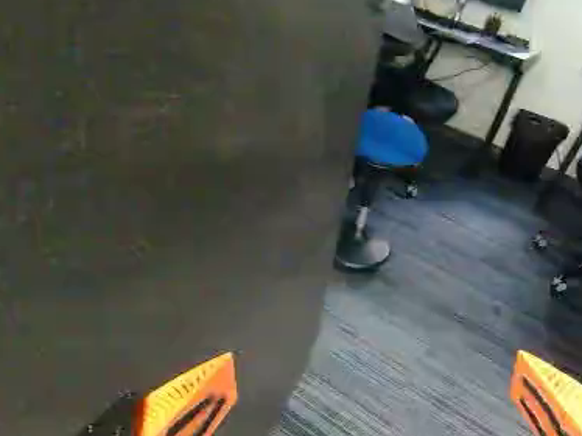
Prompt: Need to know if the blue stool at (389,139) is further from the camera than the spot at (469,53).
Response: no

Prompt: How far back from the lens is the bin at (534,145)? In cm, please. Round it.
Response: 234 centimeters

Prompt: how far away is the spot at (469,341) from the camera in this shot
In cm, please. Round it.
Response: 125 centimeters

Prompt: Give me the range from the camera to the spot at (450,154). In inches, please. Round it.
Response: 105 inches

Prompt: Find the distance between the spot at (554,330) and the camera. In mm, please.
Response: 1306 millimeters

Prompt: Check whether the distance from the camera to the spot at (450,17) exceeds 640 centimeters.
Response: no

